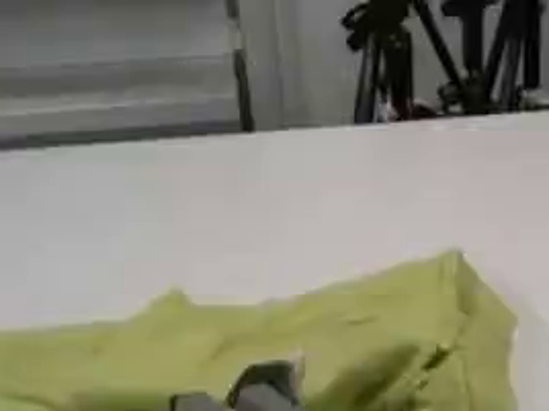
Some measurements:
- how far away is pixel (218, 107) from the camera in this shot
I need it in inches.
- 43.9 in
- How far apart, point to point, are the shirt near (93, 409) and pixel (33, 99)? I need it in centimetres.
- 105.0 cm
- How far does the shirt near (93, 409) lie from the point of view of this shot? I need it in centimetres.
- 29.8 cm
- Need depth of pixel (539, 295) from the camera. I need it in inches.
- 13.2 in
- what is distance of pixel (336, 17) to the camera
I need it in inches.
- 62.7 in
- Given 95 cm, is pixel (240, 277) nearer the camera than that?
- yes
